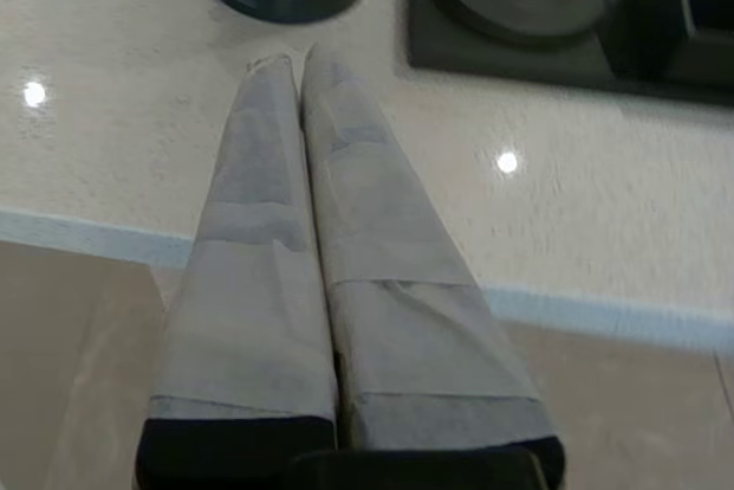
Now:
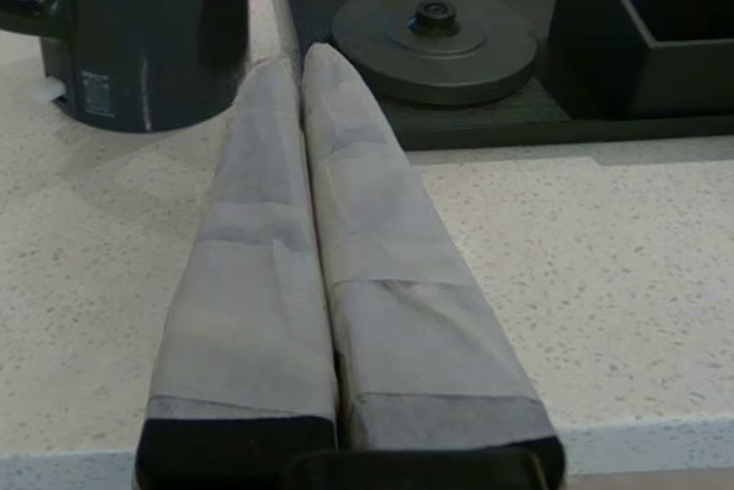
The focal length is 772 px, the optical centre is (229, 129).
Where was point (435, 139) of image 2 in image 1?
[500, 70]
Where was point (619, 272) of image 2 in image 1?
[608, 198]
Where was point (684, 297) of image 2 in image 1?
[649, 224]
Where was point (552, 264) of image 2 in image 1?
[560, 182]
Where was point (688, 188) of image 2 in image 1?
[686, 146]
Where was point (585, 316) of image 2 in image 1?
[571, 223]
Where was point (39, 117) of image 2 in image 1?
out of view
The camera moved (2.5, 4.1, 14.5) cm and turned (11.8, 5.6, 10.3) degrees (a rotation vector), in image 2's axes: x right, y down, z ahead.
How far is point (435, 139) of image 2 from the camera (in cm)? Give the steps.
Same point in image 1: (500, 70)
Lens distortion: small
With the camera's turn undone = (500, 70) rotated by (-11.8, -5.6, -10.3) degrees = (418, 189)
Parallax in y = 189 − 139 = 50 px
Pixels from centre = 189 − 129 = 60 px
Depth = (focal length × move down − pixels from centre × move ahead) ÷ parallax = (772 × 4.1 − 60 × 14.5) ÷ 50 = (3165.2 − 870) ÷ 50 = 2295.2 ÷ 50 = 45.9 cm
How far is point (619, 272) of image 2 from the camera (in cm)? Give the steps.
Same point in image 1: (608, 198)
Lens distortion: small
With the camera's turn undone = (608, 198) rotated by (-11.8, -5.6, -10.3) degrees = (549, 293)
Parallax in x = 549 − 619 = -70 px
Pixels from centre = 549 − 229 = 320 px
Depth = (focal length × move right − pixels from centre × move ahead) ÷ parallax = (772 × 2.5 − 320 × 14.5) ÷ (-70) = (1930 − 4640) ÷ (-70) = -2710 ÷ (-70) = 38.7 cm
